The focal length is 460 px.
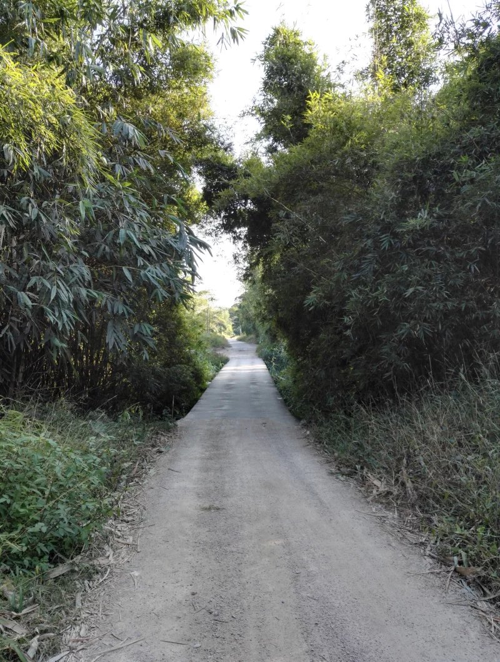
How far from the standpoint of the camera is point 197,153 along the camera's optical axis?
818 centimetres

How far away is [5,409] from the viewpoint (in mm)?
4363

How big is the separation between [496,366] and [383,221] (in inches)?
67.3

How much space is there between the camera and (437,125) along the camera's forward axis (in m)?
4.63

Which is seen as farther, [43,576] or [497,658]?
[43,576]

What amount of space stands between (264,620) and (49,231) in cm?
352

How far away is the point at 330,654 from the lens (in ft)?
6.67

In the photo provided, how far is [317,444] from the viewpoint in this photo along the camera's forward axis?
6.14 meters

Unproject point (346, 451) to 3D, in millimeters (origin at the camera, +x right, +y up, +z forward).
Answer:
(1069, -1339, 5137)

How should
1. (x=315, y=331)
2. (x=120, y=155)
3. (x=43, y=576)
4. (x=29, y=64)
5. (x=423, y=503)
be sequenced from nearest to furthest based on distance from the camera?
(x=43, y=576), (x=423, y=503), (x=29, y=64), (x=120, y=155), (x=315, y=331)

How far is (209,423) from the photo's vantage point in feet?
25.3

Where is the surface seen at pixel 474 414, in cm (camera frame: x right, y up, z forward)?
(185, -69, 383)

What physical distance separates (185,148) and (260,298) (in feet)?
12.4

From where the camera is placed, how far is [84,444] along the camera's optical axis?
4.01 m

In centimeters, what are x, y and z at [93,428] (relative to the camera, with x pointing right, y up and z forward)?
(-161, -101, 478)

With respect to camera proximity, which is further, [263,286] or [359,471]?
[263,286]

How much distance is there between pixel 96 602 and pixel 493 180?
4.03 meters

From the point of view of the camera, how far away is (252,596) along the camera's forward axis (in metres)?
2.49

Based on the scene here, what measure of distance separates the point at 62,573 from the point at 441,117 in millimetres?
4935

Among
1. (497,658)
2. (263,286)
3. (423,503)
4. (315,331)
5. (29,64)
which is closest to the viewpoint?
(497,658)

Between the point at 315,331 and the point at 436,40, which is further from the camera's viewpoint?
the point at 315,331

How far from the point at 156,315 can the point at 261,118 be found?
4.17 metres

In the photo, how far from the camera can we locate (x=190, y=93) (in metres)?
7.41
